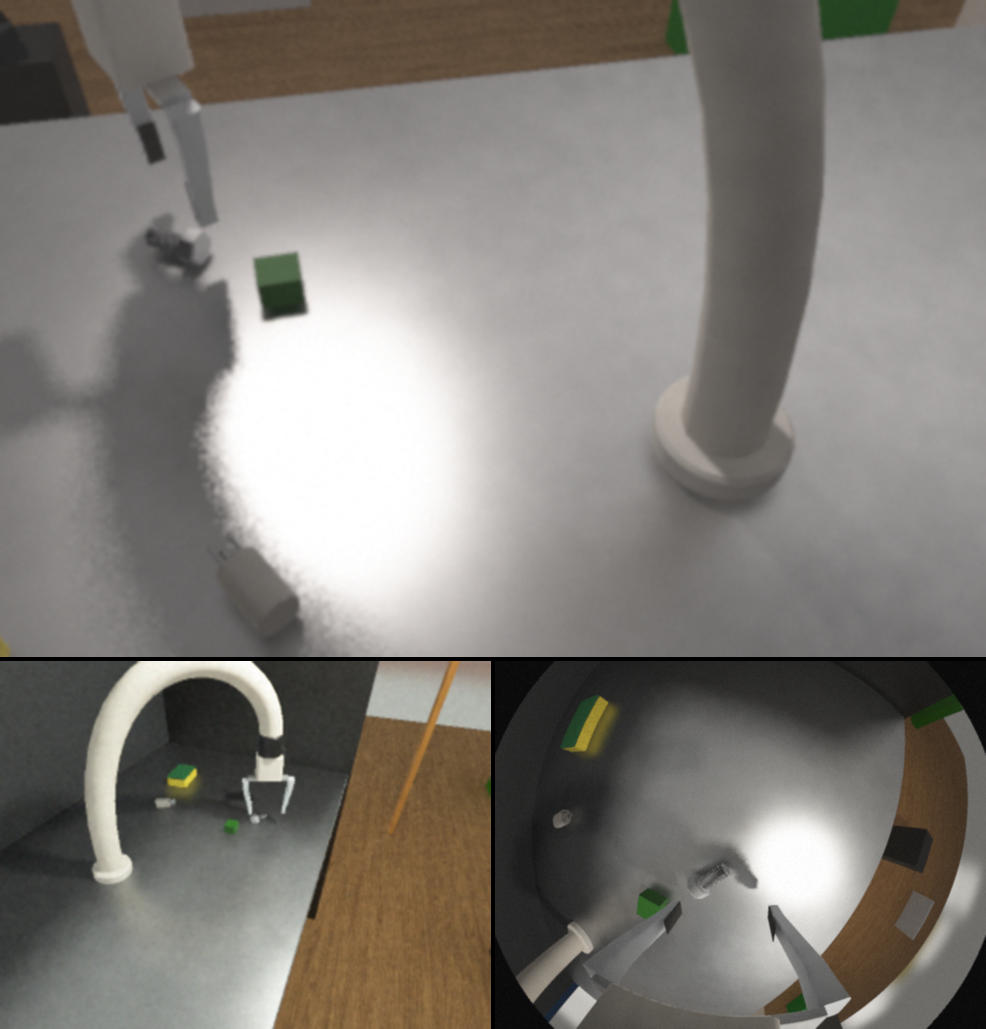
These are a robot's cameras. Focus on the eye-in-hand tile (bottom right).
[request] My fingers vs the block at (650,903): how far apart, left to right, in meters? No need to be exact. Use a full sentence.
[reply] Lining my fingers up with the block at (650,903) takes a sideways move of 0.09 m left.
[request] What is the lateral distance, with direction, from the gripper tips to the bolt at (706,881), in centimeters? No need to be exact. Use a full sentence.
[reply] The sideways correction needed to align the end effector with the bolt at (706,881) is 2 cm left.
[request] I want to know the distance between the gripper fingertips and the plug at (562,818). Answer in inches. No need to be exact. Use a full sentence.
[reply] The plug at (562,818) lies roughly 12 in from the fingertips.
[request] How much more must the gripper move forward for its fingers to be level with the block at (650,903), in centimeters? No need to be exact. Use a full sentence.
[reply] The approach depth from the fingertips to the block at (650,903) is about 2 cm.
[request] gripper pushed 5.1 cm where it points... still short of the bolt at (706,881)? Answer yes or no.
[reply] no
